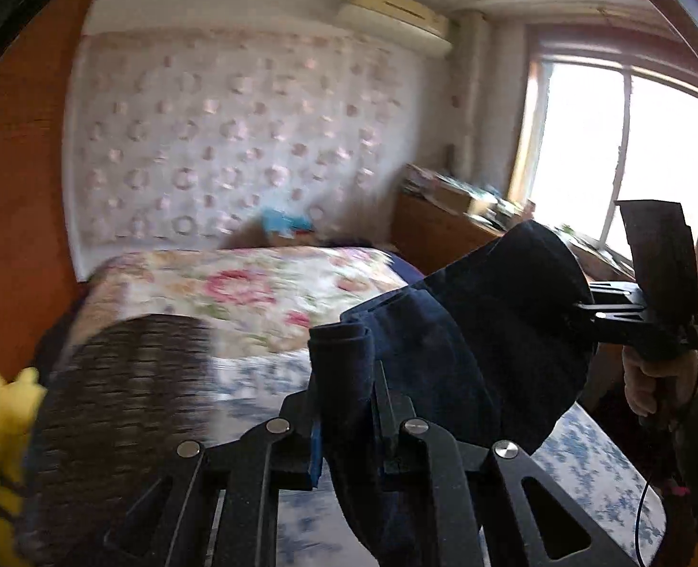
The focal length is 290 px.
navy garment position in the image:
(474, 341)
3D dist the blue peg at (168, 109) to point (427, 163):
Not in view.
